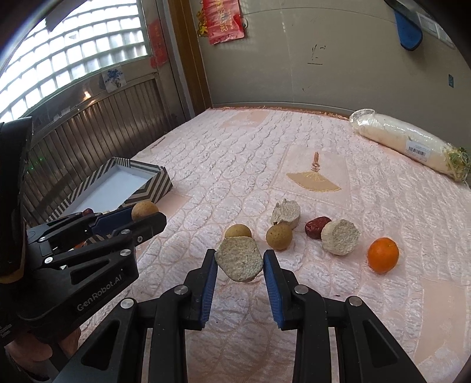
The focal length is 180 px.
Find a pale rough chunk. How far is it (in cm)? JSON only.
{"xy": [239, 258], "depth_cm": 11.0}
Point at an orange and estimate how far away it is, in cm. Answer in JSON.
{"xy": [383, 255], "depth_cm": 11.2}
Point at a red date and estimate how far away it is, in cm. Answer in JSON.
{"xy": [316, 227], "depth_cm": 15.5}
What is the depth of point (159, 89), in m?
0.519
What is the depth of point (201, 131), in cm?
42.2
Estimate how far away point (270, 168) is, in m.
0.257
